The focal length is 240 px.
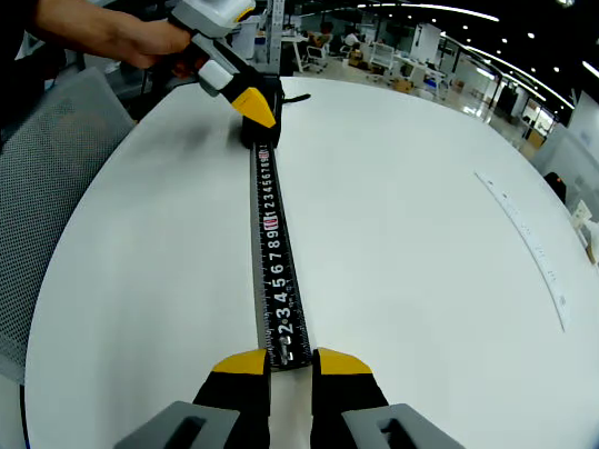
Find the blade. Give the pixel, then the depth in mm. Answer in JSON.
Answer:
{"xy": [273, 245], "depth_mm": 163}

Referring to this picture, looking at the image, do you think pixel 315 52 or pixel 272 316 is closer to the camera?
pixel 272 316

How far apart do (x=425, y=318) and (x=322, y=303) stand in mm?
80

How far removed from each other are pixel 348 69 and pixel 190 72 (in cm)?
497.2

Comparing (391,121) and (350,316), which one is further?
(391,121)

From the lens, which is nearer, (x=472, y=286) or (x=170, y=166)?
(x=472, y=286)

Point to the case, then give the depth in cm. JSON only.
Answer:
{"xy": [262, 139], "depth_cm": 25.6}

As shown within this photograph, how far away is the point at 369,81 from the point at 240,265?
14.699 ft

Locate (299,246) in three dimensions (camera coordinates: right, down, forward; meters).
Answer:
(0.000, 0.017, 0.179)

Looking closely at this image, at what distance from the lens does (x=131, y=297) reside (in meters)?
0.132

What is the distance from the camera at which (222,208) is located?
19.8cm

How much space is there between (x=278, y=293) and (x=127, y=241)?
14.0 centimetres

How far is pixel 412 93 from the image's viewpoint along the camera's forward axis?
3499 mm

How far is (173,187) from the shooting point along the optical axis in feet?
0.695

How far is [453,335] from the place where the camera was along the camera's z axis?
0.138 m

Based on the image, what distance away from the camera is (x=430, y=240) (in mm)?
200

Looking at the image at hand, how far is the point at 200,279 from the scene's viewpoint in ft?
0.495

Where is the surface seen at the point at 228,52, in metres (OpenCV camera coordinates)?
(-0.084, -0.211, 0.221)

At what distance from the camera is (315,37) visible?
3.538 metres

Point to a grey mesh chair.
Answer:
(1, 240)
